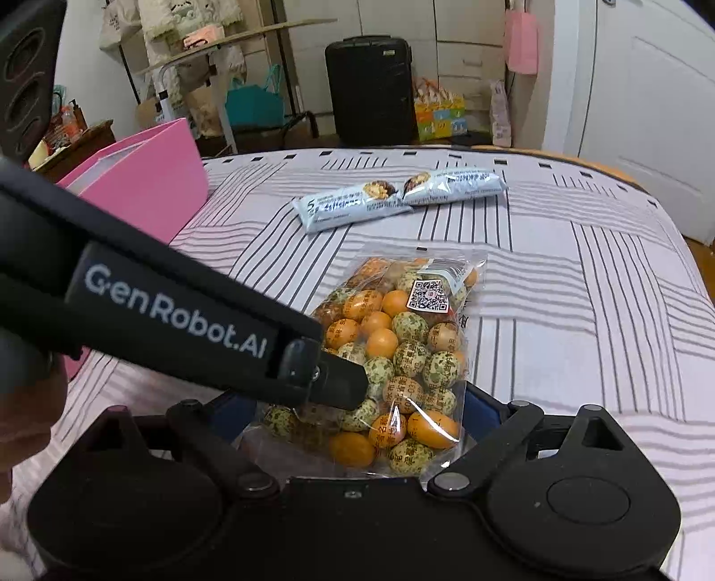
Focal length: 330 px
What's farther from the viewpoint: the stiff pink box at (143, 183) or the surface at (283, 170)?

The surface at (283, 170)

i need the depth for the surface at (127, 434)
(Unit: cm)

6.3 cm

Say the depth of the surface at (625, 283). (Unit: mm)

191 mm

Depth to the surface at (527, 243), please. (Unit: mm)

232 mm

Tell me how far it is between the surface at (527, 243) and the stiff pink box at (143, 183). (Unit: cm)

35.0 cm

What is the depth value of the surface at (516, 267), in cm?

21.8 cm

